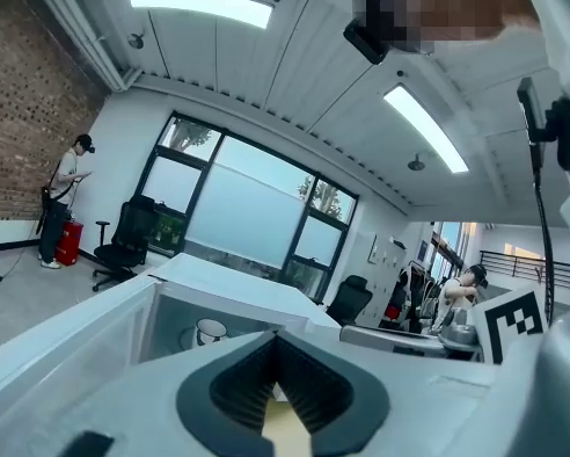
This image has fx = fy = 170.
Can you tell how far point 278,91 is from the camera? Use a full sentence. From where the picture was taken, point 278,91 is about 1.94 meters away.
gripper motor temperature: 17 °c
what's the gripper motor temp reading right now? the gripper motor is reading 17 °c.
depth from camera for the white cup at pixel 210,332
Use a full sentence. The white cup at pixel 210,332 sits 0.33 meters from the camera.
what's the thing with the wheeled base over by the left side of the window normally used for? it's an office chair, so it's normally used for sitting on, usually at a desk.
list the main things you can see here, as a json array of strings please ["gripper jaws", "people", "office chairs", "windows", "ceiling lights", "brick wall", "black and white square marker", "white cup", "red box-like object"]
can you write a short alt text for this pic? a tilted wide-angle view from a gripper in a bright workshop-like room, with two people in caps in the background.
